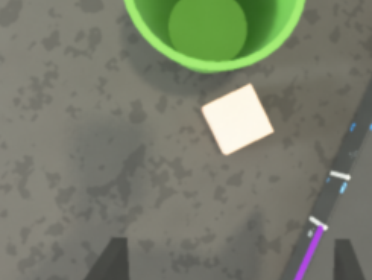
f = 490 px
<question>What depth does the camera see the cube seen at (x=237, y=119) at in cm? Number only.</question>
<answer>24.4</answer>
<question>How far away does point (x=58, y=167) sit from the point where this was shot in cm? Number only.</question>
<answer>27.1</answer>
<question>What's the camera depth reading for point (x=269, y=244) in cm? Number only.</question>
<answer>27.0</answer>
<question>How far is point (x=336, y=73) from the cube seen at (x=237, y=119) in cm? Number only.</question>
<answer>6.9</answer>
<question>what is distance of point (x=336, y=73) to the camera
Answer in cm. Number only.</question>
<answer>26.9</answer>
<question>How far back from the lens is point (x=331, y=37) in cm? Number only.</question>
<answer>26.9</answer>
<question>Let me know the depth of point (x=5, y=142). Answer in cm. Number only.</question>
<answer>27.2</answer>
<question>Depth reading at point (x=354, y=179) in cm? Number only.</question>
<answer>23.9</answer>
